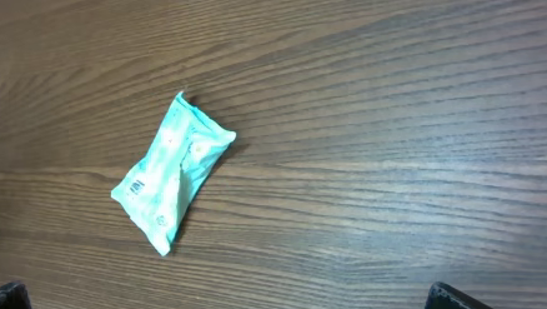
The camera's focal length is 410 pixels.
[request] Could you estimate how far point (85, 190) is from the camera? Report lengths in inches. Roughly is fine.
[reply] Roughly 16 inches.
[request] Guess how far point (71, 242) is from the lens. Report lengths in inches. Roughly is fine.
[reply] Roughly 16 inches.
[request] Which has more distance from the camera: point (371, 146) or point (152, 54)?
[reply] Point (152, 54).
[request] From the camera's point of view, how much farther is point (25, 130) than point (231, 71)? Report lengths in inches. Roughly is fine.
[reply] Roughly 3 inches.
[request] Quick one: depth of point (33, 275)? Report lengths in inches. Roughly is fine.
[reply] Roughly 16 inches.
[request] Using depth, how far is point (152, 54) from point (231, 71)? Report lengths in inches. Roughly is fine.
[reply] Roughly 4 inches.
